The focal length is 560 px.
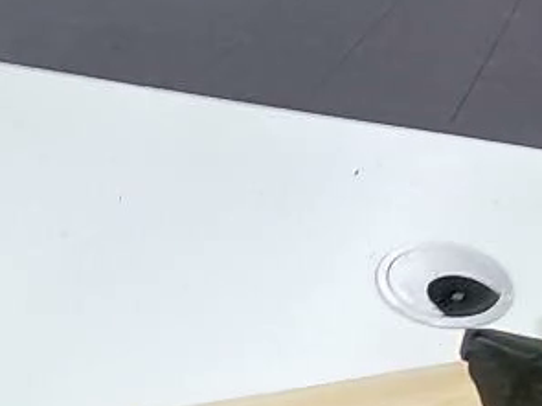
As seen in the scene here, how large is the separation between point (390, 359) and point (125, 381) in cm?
11.2

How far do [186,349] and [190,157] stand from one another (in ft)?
0.532

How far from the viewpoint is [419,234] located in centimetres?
30.0

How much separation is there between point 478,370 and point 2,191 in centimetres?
32.4

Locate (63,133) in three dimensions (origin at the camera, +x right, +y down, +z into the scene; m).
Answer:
(-0.150, -0.051, 0.403)

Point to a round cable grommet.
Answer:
(447, 285)

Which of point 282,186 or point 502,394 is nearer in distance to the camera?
point 502,394

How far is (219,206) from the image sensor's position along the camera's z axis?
1.066ft

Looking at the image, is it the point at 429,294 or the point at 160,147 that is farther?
the point at 160,147

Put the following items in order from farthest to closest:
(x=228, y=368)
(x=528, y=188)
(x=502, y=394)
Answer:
1. (x=528, y=188)
2. (x=228, y=368)
3. (x=502, y=394)

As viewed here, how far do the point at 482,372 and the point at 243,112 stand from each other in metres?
0.328

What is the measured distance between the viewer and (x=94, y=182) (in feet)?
1.153

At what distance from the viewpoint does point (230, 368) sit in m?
0.229

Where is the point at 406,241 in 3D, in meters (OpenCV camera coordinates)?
(0.068, 0.021, 0.295)

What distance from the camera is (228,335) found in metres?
0.244

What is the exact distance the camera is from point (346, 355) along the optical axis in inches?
9.27

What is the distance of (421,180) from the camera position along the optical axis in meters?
0.338

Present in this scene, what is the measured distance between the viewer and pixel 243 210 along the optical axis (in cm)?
32.1
